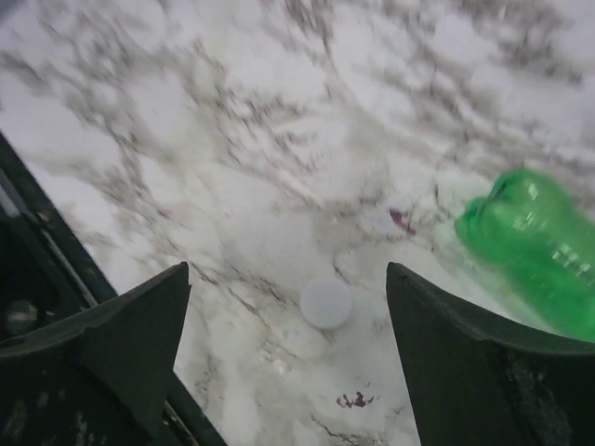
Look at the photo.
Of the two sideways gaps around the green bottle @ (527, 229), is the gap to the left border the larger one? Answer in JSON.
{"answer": "yes"}

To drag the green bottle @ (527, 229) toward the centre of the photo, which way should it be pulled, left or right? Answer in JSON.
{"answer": "left"}

